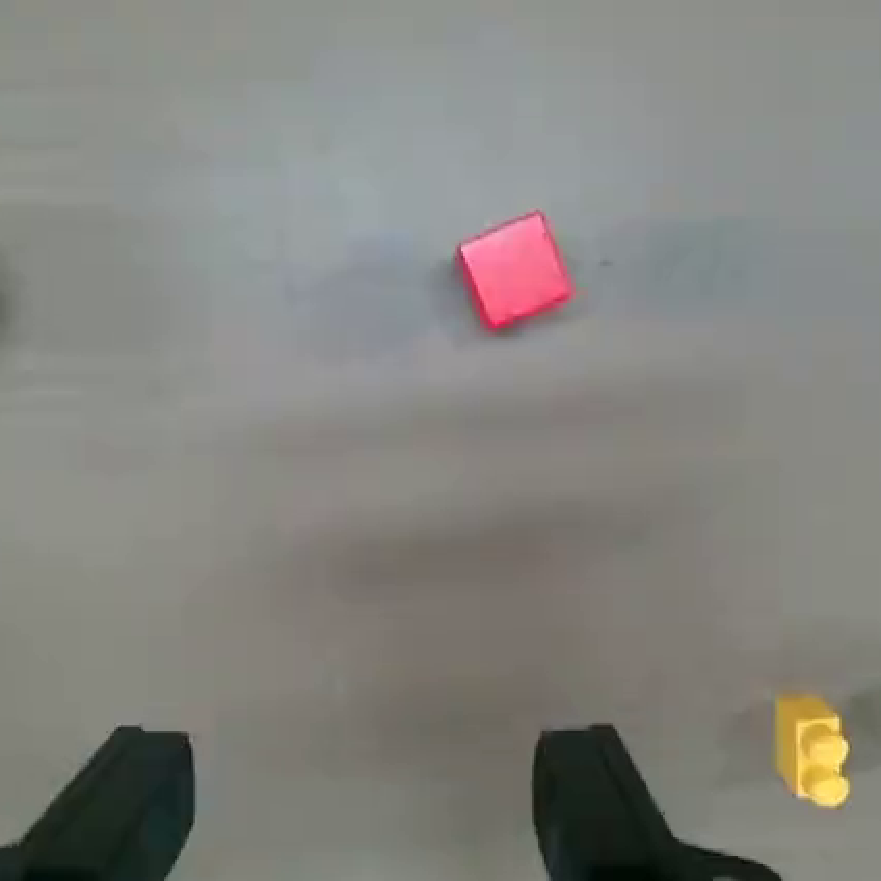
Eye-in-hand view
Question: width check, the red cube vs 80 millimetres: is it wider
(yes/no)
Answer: No.

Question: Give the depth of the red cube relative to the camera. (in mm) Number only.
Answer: 420

